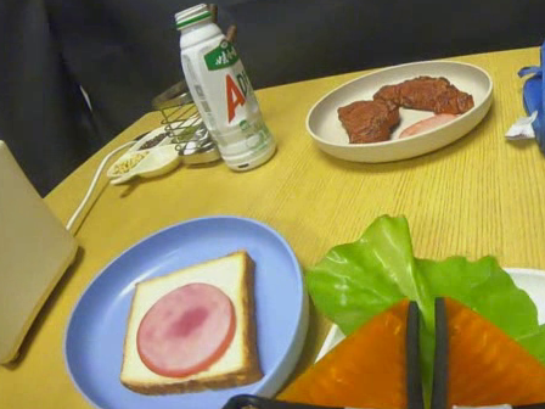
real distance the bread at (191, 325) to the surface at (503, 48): 67.6 cm
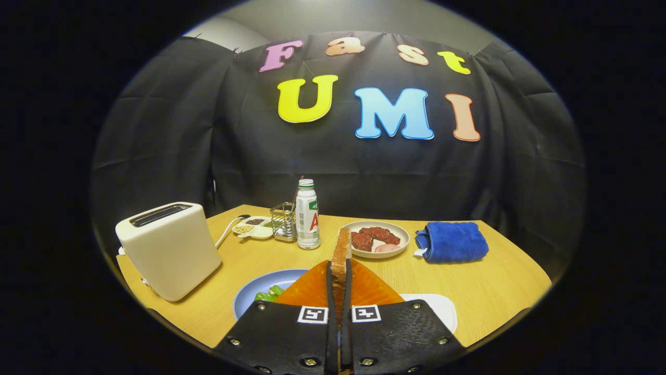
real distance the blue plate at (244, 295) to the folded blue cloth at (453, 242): 43.9 cm
